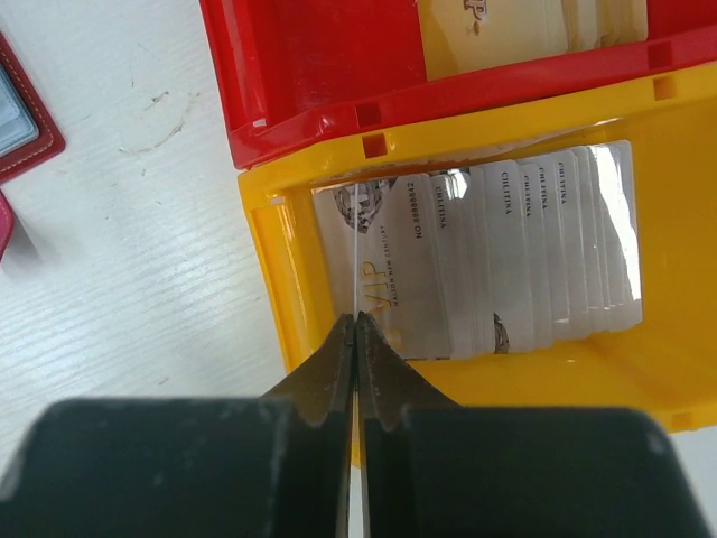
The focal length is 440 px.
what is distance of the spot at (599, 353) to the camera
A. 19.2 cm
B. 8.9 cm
A
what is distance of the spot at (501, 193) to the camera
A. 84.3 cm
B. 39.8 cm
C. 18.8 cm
C
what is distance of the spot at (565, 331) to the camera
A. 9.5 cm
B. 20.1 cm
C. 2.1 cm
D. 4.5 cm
B
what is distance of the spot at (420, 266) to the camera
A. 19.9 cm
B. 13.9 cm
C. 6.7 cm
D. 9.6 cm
A
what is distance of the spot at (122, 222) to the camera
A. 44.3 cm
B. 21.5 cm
B
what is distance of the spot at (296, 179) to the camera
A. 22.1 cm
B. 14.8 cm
B
